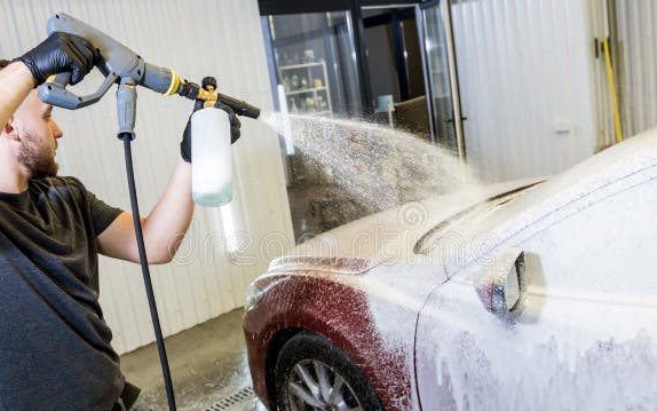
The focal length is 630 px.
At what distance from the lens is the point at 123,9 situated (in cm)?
488

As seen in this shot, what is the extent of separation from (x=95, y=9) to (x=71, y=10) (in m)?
0.18

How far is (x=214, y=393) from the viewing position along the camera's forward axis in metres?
3.97

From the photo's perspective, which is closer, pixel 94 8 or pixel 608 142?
pixel 94 8

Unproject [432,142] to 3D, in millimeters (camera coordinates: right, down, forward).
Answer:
(1371, -828, 8276)

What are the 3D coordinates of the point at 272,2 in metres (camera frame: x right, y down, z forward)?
(-0.52, -1.90, 5.99)

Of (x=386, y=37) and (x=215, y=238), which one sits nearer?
(x=215, y=238)

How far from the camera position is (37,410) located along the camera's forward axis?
146 cm

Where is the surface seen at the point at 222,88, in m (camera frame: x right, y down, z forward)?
(-0.90, -0.99, 5.38)

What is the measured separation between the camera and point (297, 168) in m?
6.31

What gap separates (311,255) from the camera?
280cm

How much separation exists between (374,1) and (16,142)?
6083mm

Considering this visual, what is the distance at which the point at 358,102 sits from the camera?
725cm

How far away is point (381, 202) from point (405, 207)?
2059 mm

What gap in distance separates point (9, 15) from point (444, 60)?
188 inches

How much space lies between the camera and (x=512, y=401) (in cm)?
190

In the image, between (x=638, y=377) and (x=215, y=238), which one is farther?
(x=215, y=238)

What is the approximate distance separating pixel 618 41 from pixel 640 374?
614 centimetres

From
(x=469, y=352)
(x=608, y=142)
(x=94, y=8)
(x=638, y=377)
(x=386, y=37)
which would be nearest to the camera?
(x=638, y=377)

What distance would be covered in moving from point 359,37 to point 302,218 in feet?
7.23

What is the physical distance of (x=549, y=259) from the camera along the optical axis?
1.87 meters

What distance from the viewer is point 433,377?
2.11 metres

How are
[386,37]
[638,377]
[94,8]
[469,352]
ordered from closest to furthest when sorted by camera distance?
[638,377]
[469,352]
[94,8]
[386,37]
